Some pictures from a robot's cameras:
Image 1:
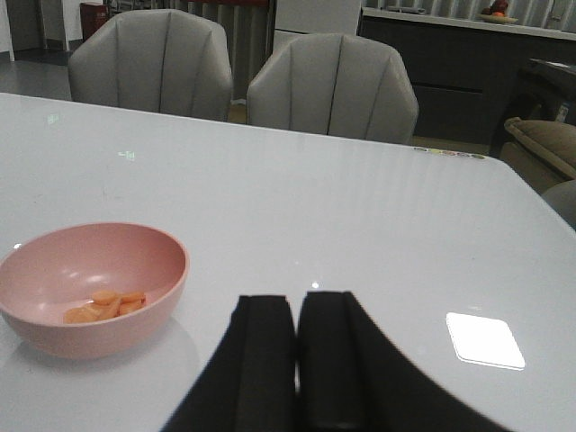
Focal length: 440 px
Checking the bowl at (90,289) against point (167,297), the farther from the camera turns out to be the bowl at (90,289).
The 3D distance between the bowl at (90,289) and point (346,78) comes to 107.9 cm.
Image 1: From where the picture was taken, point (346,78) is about 130.0 cm away.
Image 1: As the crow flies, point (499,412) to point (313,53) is 114.3 cm.
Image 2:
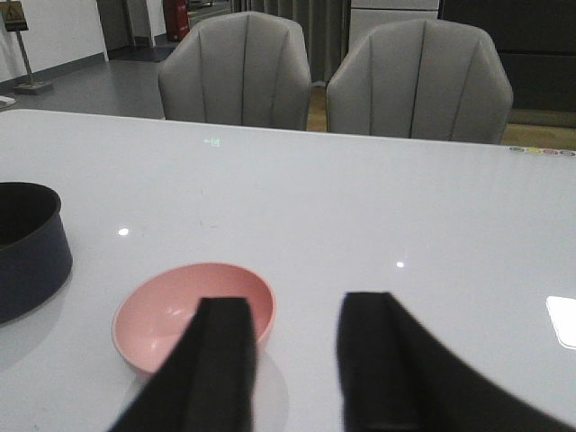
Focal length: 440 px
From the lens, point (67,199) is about 67.0 cm away.
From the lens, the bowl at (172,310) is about 41.5 cm away.
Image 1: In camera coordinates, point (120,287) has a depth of 38.5 cm.
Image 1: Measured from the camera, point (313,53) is 129.7 cm away.
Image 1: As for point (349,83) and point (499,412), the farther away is point (349,83).
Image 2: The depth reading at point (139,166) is 77.8 cm.
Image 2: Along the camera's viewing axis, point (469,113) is 119.1 cm out.
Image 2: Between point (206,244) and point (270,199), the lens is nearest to point (206,244).
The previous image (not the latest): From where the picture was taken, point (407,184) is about 70.8 cm away.
